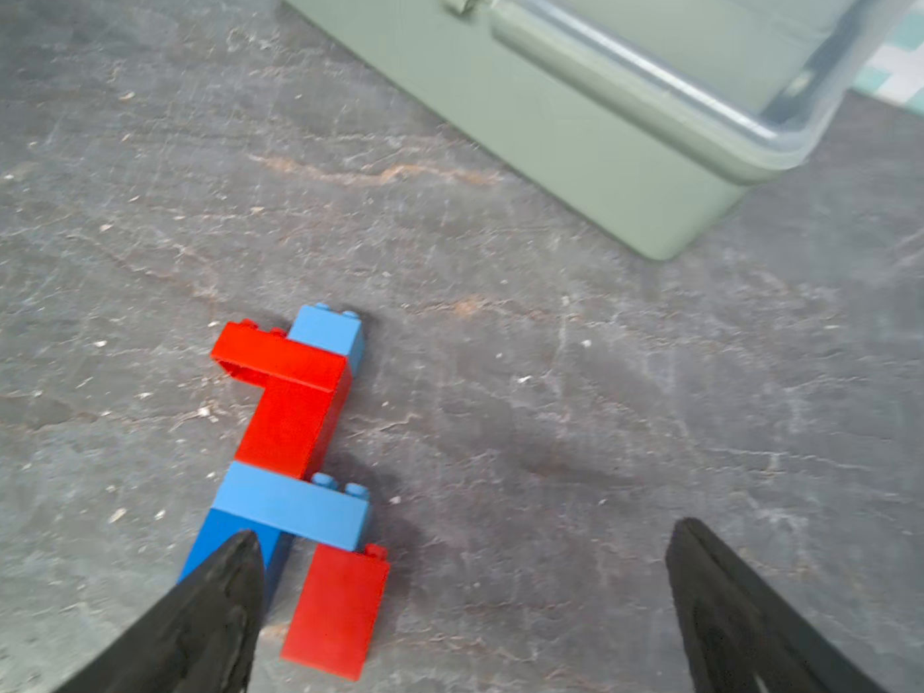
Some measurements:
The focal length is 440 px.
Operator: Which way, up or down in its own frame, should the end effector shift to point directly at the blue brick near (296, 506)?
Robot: down
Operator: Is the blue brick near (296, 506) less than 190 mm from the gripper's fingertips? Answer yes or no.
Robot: yes
